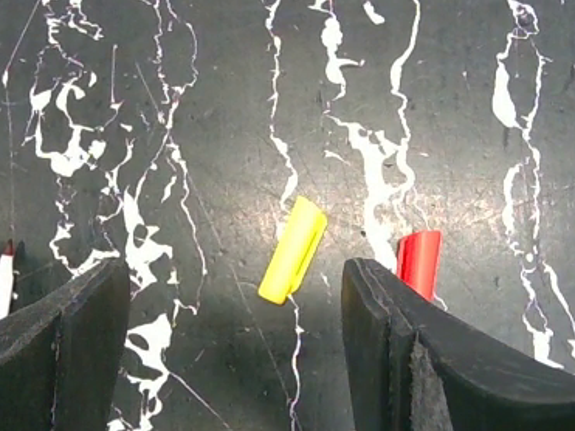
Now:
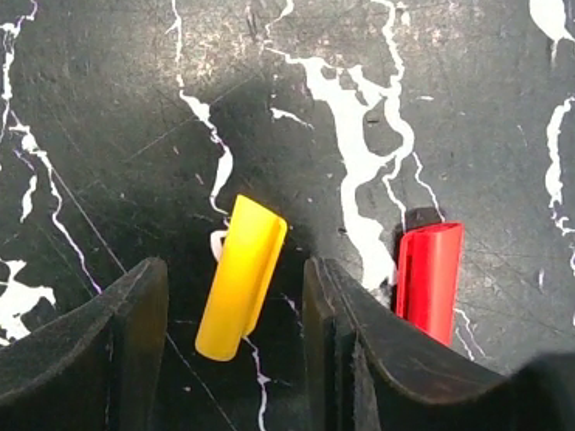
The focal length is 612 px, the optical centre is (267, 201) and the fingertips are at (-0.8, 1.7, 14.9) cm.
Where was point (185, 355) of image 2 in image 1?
[249, 302]
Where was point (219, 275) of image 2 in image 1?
[279, 249]
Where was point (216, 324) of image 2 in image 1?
[273, 281]
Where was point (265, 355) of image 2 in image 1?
[303, 313]
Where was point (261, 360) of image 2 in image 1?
[299, 315]
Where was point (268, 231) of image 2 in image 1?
[314, 223]
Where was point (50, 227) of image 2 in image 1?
[178, 207]
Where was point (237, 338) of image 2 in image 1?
[285, 293]
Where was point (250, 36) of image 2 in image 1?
[317, 107]
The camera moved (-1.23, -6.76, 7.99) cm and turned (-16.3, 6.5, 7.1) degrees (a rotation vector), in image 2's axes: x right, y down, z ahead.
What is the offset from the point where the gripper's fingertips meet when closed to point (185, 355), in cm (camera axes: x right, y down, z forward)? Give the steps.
In image 1: (249, 302)
Lens distortion: small
With the camera's turn undone = (249, 302) rotated by (16.3, -6.5, -7.1) degrees = (181, 133)
Parallax in y = 133 - 355 = -222 px
Pixels from centre = 133 - 201 = -68 px
Depth = (focal length * move down - pixels from centre * move ahead) / parallax = (612 * (-6.76) - (-68) * 7.99) / (-222) = (-4137.12 - (-543.32)) / (-222) = -3593.8 / (-222) = 16.2 cm
Right of the camera = (x - centre x) * depth / focal length = (185 - 267) * 16.2 / 612 = -2.2 cm
Down from the camera = (y - centre y) * depth / focal length = (355 - 201) * 16.2 / 612 = 4.1 cm
From the fingertips = (right, down, depth) - fingertips = (-2.2, 4.1, 16.2) - (-0.8, 1.7, 14.9) = (-1.4, 2.4, 1.3) cm
If I closed now, would that point be between the fingertips? no
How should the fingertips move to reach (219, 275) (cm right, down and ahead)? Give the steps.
In image 1: (279, 249)
Lens distortion: small
With the camera's turn undone = (279, 249) rotated by (16.3, -6.5, -7.1) degrees = (204, 76)
Parallax in y = 76 - 275 = -199 px
Pixels from centre = 76 - 201 = -125 px
Depth = (focal length * move down - pixels from centre * move ahead) / parallax = (612 * (-6.76) - (-125) * 7.99) / (-199) = (-4137.12 - (-998.75)) / (-199) = -3138.37 / (-199) = 15.8 cm
Right of the camera = (x - centre x) * depth / focal length = (219 - 267) * 15.8 / 612 = -1.2 cm
Down from the camera = (y - centre y) * depth / focal length = (275 - 201) * 15.8 / 612 = 1.9 cm
From the fingertips = (right, down, depth) - fingertips = (-1.2, 1.9, 15.8) - (-0.8, 1.7, 14.9) = (-0.4, 0.2, 0.9) cm
If I closed now, would that point be between the fingertips? yes
